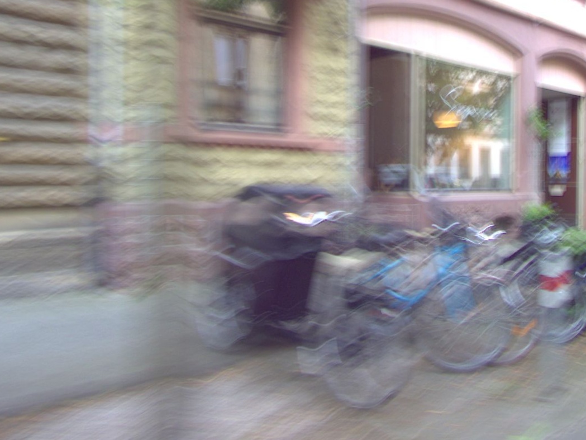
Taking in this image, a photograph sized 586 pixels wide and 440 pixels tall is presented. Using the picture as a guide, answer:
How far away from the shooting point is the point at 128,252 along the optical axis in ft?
20.9

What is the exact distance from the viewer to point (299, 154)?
7624 millimetres

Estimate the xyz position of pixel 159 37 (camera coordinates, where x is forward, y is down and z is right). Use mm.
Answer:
(2782, -871, -651)

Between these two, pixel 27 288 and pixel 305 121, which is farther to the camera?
pixel 305 121

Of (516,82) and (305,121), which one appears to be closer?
(305,121)

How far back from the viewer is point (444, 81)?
1277cm

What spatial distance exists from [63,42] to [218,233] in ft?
8.95

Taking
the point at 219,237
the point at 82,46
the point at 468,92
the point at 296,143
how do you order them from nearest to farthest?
1. the point at 219,237
2. the point at 82,46
3. the point at 296,143
4. the point at 468,92

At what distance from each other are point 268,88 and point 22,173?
348cm

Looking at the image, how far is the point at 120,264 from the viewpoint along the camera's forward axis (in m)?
6.31

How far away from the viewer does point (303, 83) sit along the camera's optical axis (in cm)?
758

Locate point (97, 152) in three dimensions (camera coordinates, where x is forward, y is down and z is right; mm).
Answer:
(6224, -715, -2089)

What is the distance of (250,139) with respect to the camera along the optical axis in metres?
7.12

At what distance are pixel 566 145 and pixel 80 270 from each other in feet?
38.9

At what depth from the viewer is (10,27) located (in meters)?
5.63

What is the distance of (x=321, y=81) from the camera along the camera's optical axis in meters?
7.73

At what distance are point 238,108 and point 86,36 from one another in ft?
6.56

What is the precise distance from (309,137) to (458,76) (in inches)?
249

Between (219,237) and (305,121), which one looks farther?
(305,121)

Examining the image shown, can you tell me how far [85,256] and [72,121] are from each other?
1.38 meters

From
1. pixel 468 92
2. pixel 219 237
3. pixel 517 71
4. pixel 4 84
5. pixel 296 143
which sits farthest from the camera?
pixel 468 92

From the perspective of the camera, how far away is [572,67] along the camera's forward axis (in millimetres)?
12324

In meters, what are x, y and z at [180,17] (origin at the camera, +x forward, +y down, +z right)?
(2.87, -1.00, -0.57)
